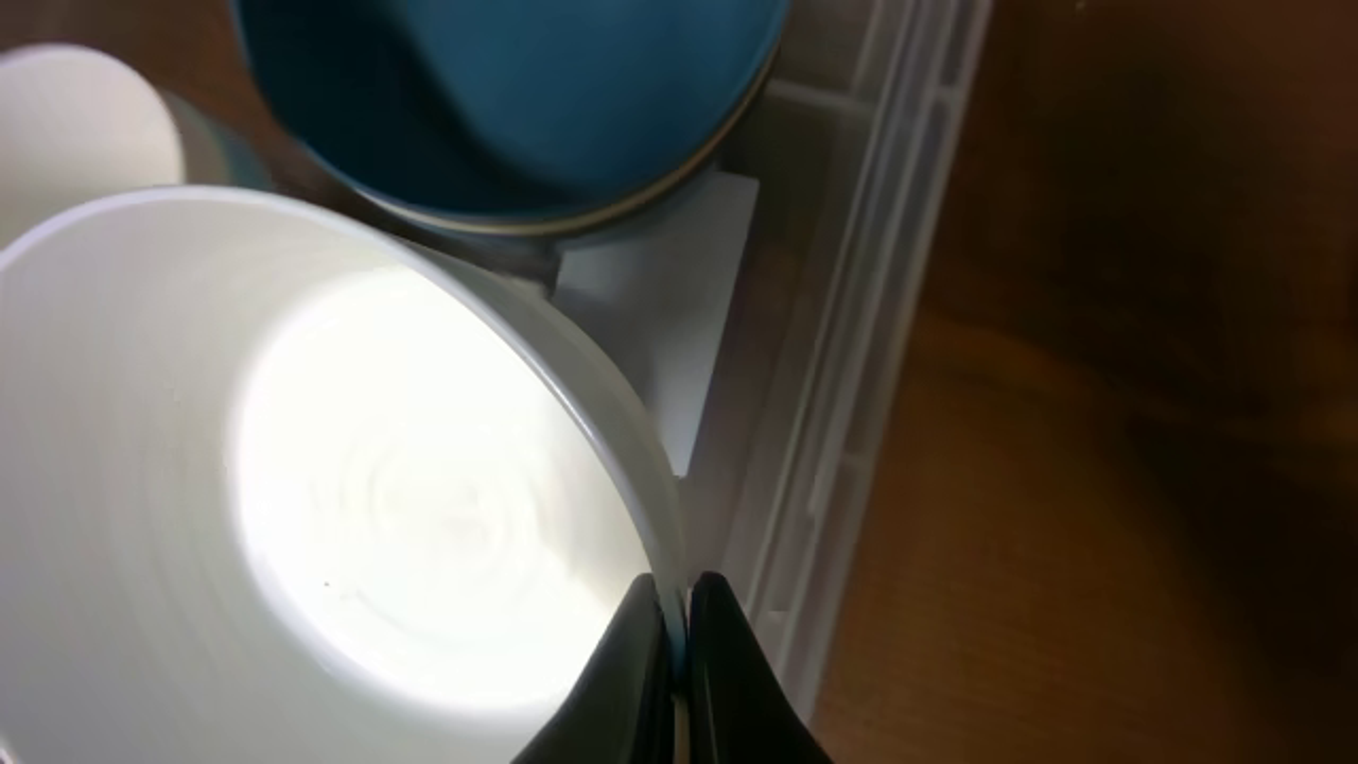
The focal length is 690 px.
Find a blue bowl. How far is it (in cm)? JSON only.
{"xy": [506, 115], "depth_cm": 26.0}
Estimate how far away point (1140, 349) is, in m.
0.264
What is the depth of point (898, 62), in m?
0.283
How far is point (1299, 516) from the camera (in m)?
0.253
